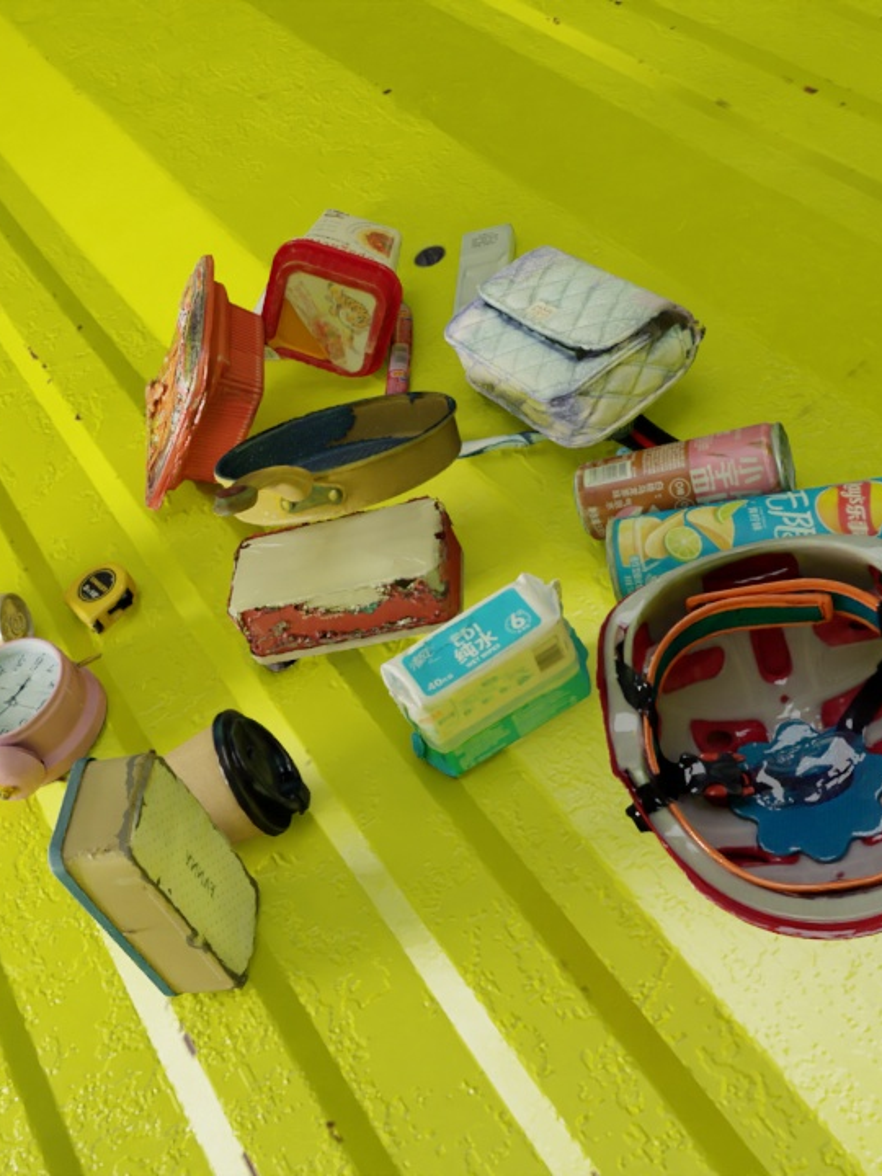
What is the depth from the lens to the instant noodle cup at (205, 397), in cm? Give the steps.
Edge pixels: (226, 293), (147, 506)
Real span across the view ≈ 19.6 cm
Apparent span = √((226 − 147)² + (506 − 293)²) = 227 px
Focal length ≈ 1500 px
Depth = focal length × real span / apparent span = 1500 × 19.6 / 227 = 129.5 cm
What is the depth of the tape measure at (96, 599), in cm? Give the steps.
Edge pixels: (77, 618), (126, 571)
Real span across the view ≈ 5.7 cm
Apparent span = √((126 − 77)² + (618 − 571)²) = 68 px
Depth = focal length × real span / apparent span = 1500 × 5.7 / 68 = 125.7 cm
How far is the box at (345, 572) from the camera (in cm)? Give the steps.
Edge pixels: (228, 611), (462, 554)
Real span across the view ≈ 17.7 cm
Apparent span = √((462 − 228)² + (611 − 554)²) = 241 px
Depth = focal length × real span / apparent span = 1500 × 17.7 / 241 = 110.2 cm
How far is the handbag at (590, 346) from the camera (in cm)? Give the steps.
Edge pixels: (481, 284), (654, 402)
Real span across the view ≈ 16.5 cm
Apparent span = √((654 − 481)² + (402 − 284)²) = 209 px
Depth = focal length × real span / apparent span = 1500 × 16.5 / 209 = 118.4 cm
